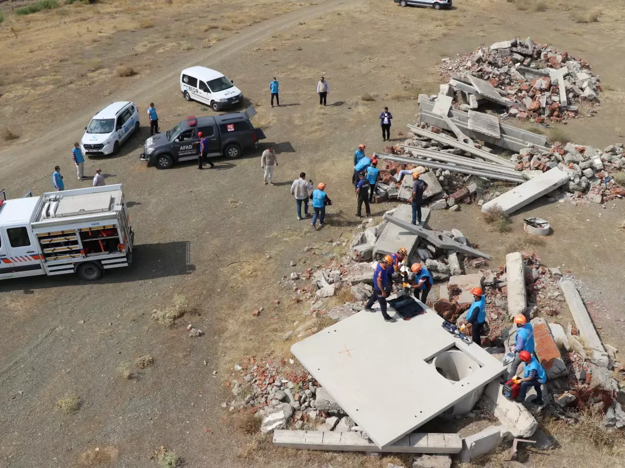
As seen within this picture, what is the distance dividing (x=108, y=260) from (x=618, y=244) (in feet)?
45.2

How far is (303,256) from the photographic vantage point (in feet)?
45.4

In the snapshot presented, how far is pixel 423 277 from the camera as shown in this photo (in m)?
10.5

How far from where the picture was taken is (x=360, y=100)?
79.7 feet

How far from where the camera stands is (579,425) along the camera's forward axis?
8595mm

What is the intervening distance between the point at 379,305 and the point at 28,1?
198 ft

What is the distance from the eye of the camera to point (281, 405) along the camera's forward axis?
926 cm

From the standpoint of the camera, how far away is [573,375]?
9.31 metres

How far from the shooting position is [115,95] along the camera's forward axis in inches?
1056

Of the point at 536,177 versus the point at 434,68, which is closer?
the point at 536,177

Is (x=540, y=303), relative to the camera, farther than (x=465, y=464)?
Yes

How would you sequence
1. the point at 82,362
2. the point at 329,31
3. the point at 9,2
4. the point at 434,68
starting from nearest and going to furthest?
the point at 82,362 → the point at 434,68 → the point at 329,31 → the point at 9,2

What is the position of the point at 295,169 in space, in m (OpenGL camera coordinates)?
(-0.66, 2.46, -18.88)

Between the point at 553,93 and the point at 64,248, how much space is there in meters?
20.8

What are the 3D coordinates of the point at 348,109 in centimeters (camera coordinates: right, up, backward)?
(169, 592, -2350)

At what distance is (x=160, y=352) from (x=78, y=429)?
2.24 metres

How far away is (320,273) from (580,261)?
6677 millimetres

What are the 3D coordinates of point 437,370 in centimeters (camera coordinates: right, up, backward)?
(244, -265, -966)

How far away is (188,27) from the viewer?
37547 mm

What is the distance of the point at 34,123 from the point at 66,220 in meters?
14.8

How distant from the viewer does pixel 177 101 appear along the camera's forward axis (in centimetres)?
2545

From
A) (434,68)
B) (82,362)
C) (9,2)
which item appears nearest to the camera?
(82,362)

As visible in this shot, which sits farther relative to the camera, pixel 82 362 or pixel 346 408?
pixel 82 362
